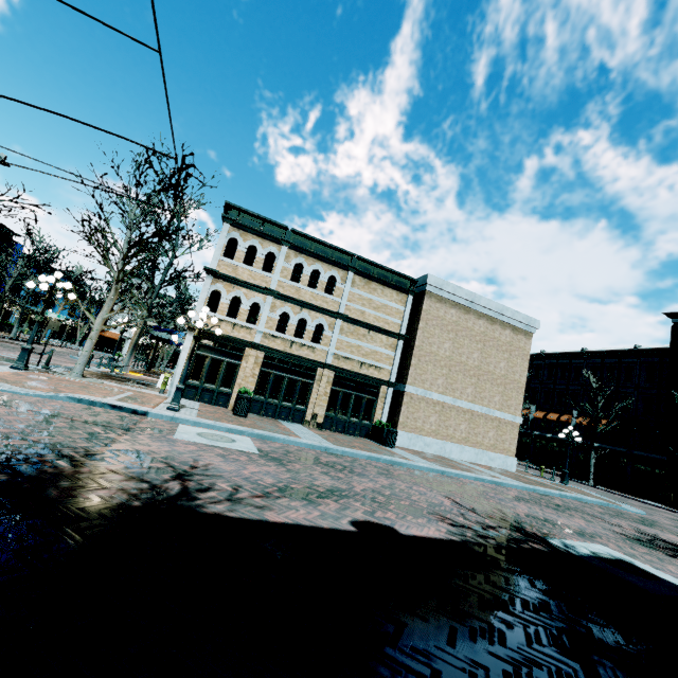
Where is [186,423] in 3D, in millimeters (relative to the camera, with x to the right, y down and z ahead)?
(-4586, 2541, 10227)

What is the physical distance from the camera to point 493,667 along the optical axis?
2766 mm

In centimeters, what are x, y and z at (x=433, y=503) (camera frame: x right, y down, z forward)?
(223, 388, 799)

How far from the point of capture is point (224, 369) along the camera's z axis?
16.5 meters

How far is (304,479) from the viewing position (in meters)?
7.25

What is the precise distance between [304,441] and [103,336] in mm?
57982

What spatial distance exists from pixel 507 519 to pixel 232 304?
14166 mm

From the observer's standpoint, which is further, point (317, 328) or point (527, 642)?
point (317, 328)

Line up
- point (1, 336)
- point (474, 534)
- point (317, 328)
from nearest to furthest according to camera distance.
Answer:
point (474, 534) → point (317, 328) → point (1, 336)

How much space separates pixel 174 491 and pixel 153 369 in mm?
39422

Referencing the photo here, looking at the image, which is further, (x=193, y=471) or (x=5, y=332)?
(x=5, y=332)

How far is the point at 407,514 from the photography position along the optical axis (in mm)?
6555

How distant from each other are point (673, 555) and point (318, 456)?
9756 millimetres

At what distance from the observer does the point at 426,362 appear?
20547 millimetres

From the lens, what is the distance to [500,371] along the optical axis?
2259 centimetres

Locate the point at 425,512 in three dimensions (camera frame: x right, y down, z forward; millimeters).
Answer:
(1792, 3595, 7035)

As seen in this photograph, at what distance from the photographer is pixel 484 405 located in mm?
21875

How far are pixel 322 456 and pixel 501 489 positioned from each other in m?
7.53

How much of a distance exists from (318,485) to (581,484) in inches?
1178

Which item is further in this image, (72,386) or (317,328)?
(317,328)

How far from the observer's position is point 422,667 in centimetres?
256

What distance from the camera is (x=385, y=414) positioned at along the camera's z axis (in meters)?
19.0

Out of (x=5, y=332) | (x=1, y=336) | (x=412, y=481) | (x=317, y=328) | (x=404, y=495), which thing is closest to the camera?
(x=404, y=495)
